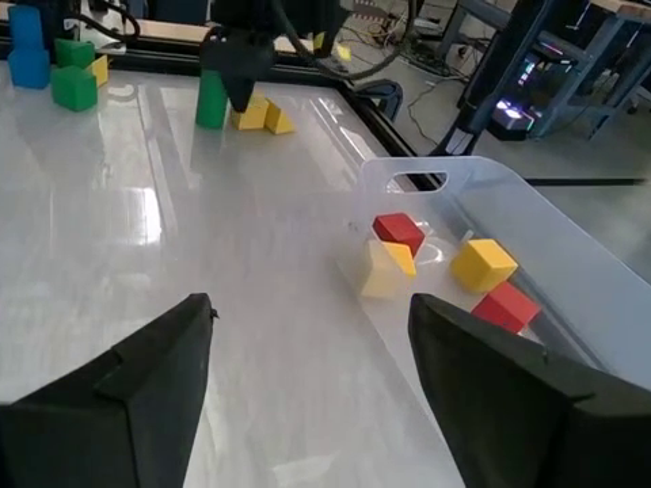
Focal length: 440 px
If the box drawn around the red block at (506, 307) is expanded until it covers the green cylinder at (212, 109) too, which vertical edge of the box stays where it was, the right or left one?
Right

Numbering them 1 and 2 from the left in this photo, which gets number 1, the green cylinder at (212, 109) or the yellow cube at (483, 265)?
The green cylinder

Which one, the red block at (506, 307) or the yellow block at (247, 121), is not the leftmost of the two?
The red block

Suppose a haze effect is added that grows stronger toward the bottom of the picture; which of the green cylinder at (212, 109) or the yellow cube at (483, 265) looks hazier?
The yellow cube

After the wrist spins the camera half a turn around its viewing axis, where would the yellow cube at (483, 265) be relative to the yellow block at (247, 121): left or right?
Left

If a cord tied at the lens exactly reached the green cylinder at (212, 109), would it be too short for the red block at (506, 307)?
No

